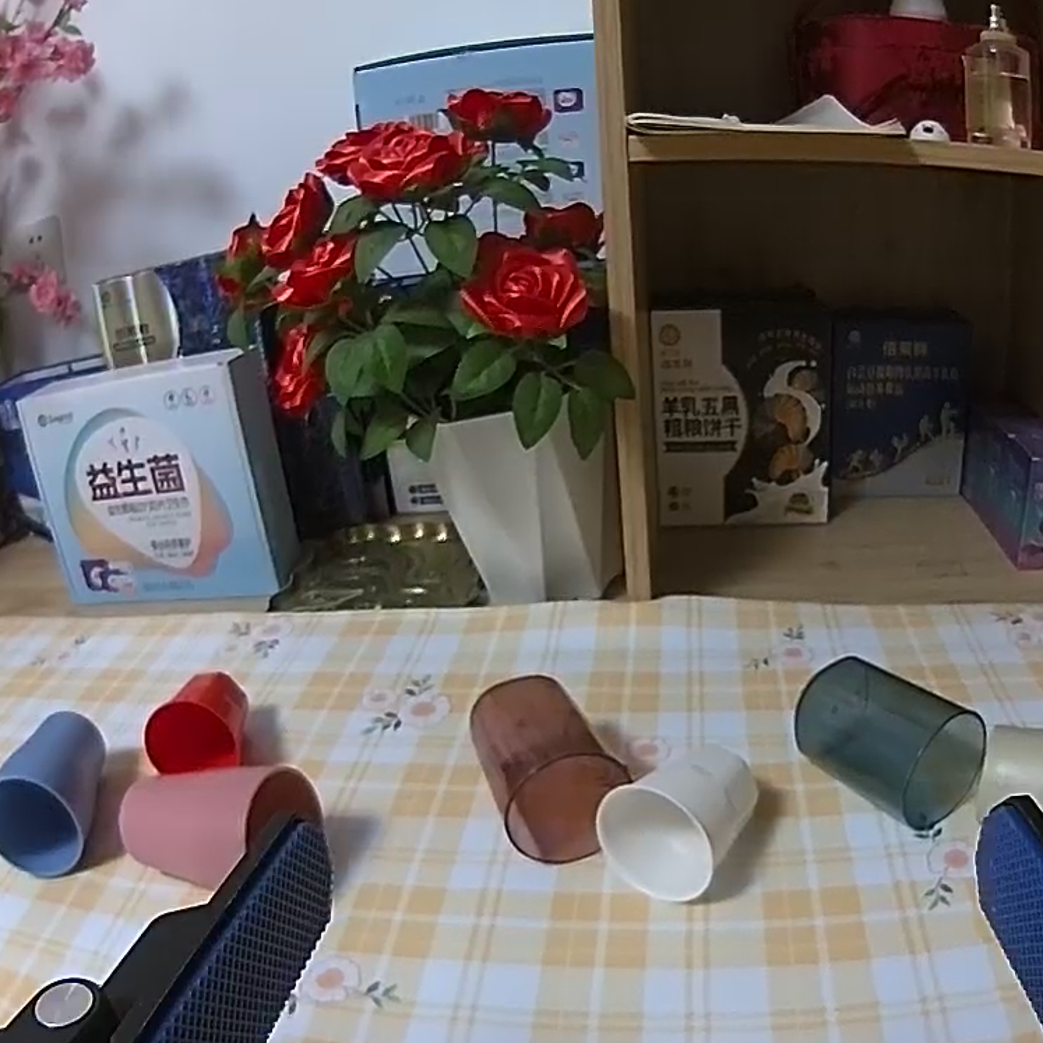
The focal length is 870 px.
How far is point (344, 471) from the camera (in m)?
0.889
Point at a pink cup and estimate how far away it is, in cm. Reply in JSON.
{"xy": [190, 827], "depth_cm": 38.5}
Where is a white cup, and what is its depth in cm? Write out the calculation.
Location: (663, 827)
Endpoints: (632, 885), (711, 747)
Apparent span = √((711 - 632)² + (885 - 747)²) = 159 px
True span ≈ 8.2 cm
Distance = focal length × true span / apparent span = 870 × 8.2 / 159 = 44.9 cm
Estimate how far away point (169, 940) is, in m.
0.079
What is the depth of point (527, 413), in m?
0.556
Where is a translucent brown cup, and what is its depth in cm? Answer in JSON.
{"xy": [548, 771], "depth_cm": 41.2}
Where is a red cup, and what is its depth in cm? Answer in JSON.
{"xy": [190, 733], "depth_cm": 49.5}
